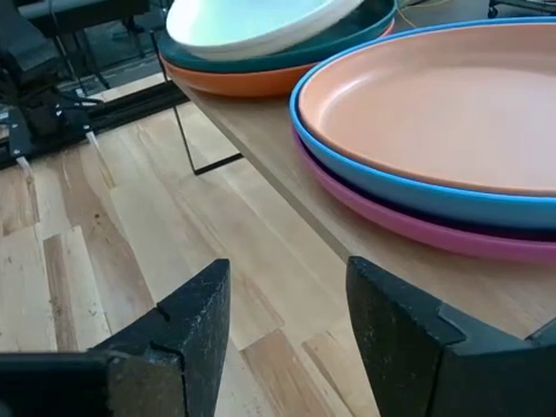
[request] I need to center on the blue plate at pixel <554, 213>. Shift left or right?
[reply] right
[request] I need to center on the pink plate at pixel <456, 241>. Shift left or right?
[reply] right
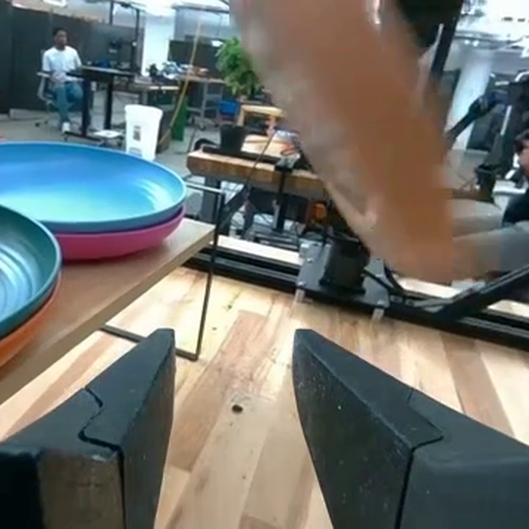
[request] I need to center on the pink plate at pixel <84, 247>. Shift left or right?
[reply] left
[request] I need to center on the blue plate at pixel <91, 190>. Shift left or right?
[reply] left
